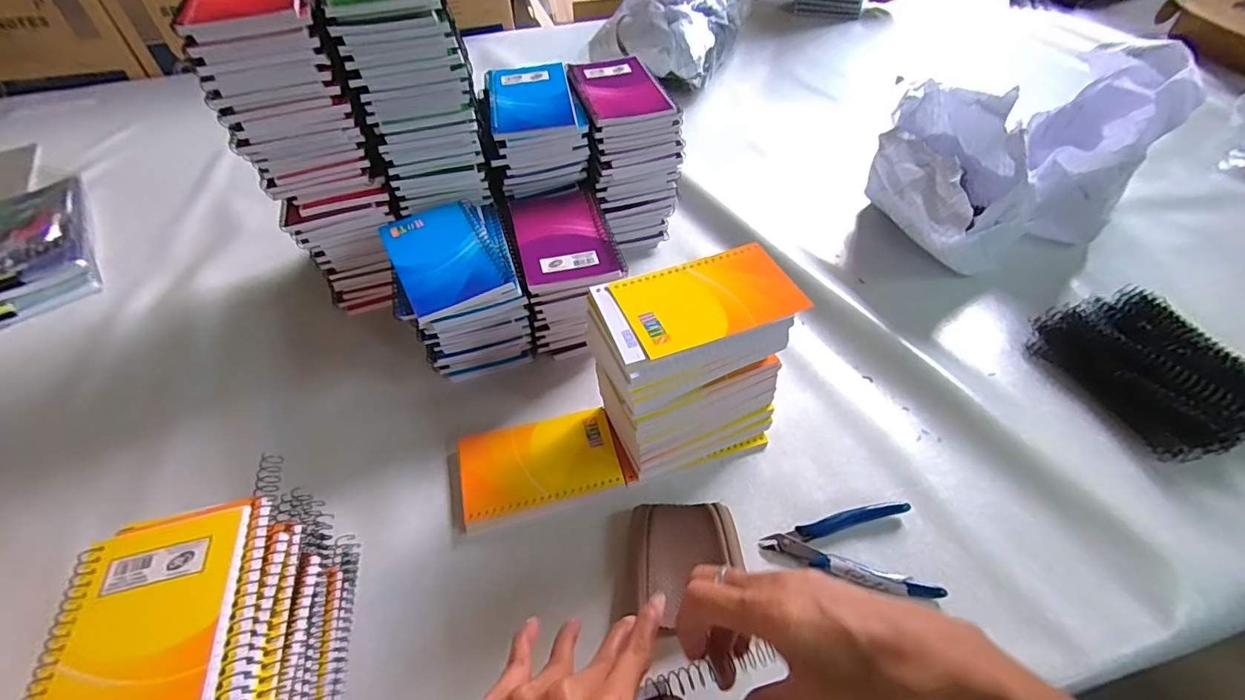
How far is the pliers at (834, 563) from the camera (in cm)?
40.4
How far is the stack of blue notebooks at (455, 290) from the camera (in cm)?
51.0
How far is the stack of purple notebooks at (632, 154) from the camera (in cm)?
61.8
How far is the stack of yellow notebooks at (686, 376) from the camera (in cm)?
43.7
